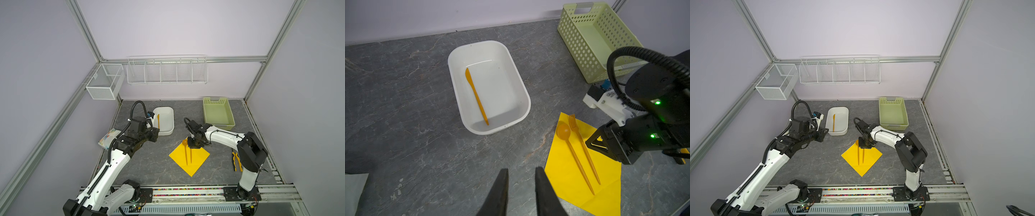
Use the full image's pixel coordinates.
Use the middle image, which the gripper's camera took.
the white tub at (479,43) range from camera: 13.7 inches
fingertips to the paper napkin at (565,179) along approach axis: 5.2 inches
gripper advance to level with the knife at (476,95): 10.5 inches
